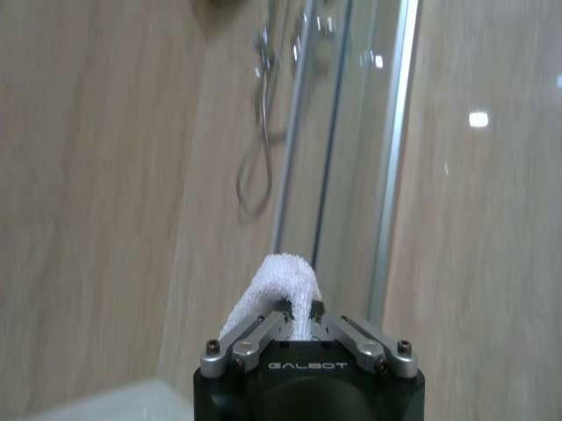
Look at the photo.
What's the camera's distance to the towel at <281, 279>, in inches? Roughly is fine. about 9 in
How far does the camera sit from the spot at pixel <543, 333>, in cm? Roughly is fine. about 60 cm
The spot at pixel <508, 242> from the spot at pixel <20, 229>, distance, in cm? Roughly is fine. about 125 cm
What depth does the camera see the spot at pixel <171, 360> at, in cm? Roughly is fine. about 113 cm
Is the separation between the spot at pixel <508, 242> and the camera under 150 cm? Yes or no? yes
